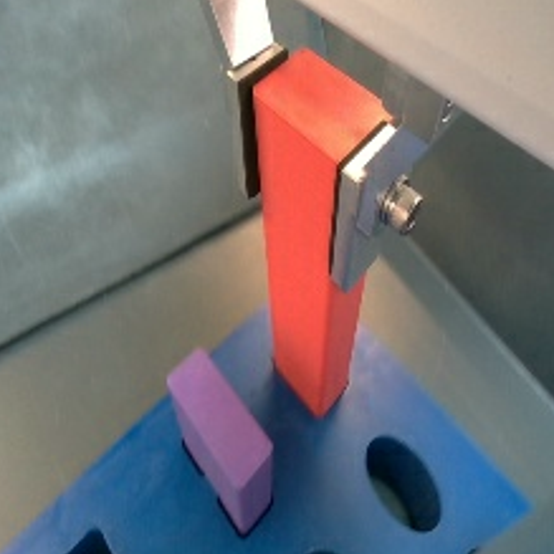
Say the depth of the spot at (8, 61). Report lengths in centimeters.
Its depth is about 30.0 centimeters.
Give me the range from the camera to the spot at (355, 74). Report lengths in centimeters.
Approximately 38.9 centimeters.
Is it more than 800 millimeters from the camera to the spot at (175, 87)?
No.
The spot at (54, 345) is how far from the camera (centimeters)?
30.4 centimeters or so.
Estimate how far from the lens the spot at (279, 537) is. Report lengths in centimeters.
Its depth is about 19.6 centimeters.
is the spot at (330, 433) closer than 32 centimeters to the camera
Yes.
